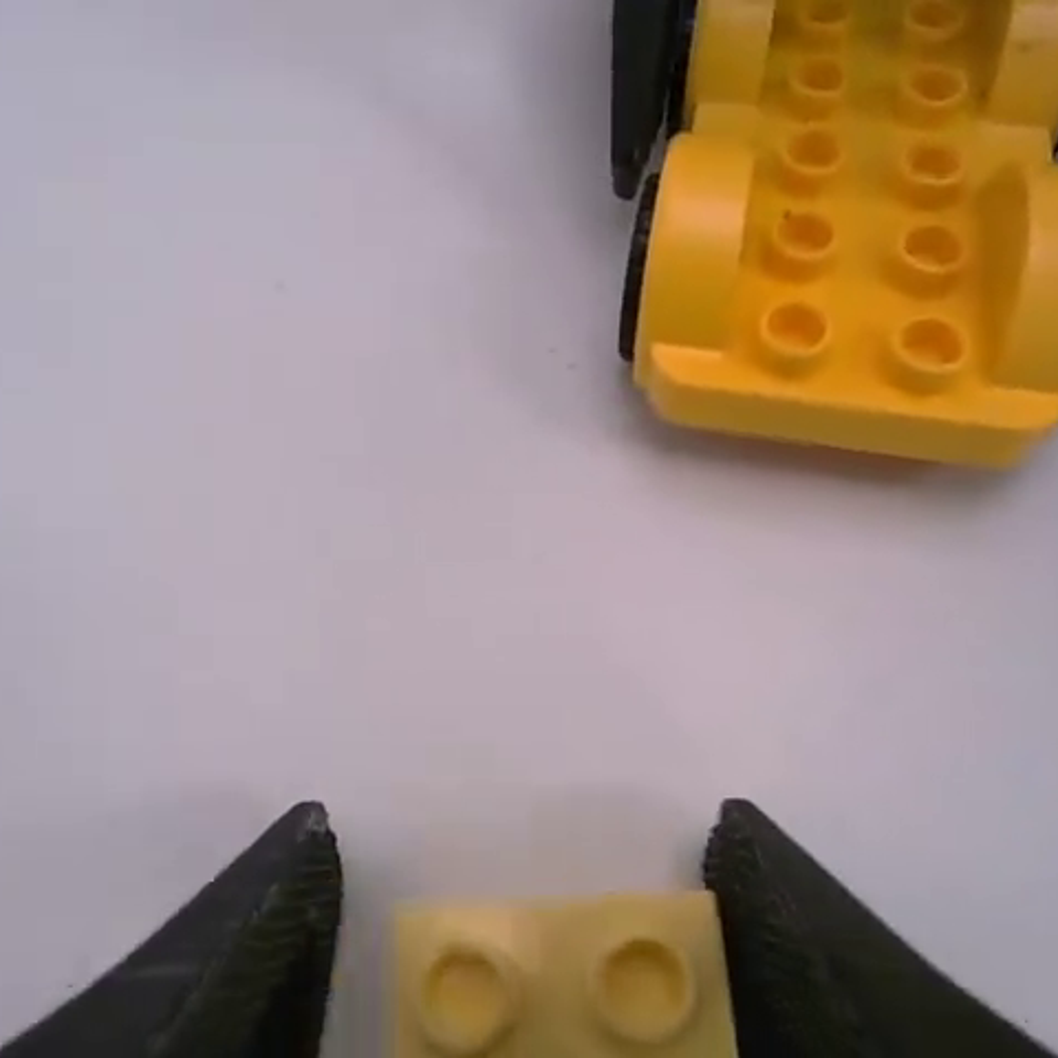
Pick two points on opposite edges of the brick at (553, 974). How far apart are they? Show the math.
True size: about 3.1 cm
Endpoints: (393, 974), (726, 974)
Size in the image = 726 - 393 = 333 px
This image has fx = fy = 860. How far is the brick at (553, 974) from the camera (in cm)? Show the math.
Distance = focal length * true size / size in the image = 860 * 3.1 / 333 = 8.0 cm
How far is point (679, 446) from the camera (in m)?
0.128
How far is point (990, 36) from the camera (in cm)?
11.9
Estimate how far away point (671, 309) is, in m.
0.107
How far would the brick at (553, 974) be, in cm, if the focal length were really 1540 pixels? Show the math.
Distance = focal length * true size / size in the image = 1540 * 3.1 / 333 = 14.3 cm
